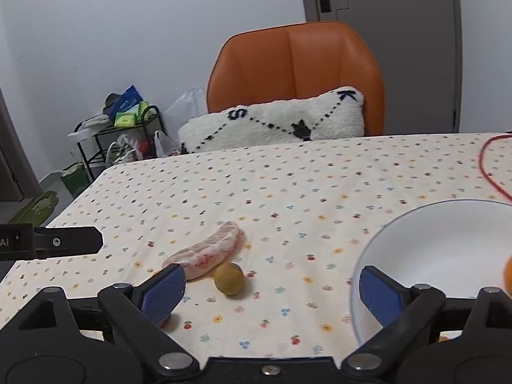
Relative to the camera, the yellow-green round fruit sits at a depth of 25cm.
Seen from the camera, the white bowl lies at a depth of 24cm.
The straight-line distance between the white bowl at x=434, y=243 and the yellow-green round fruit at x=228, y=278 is 17cm.
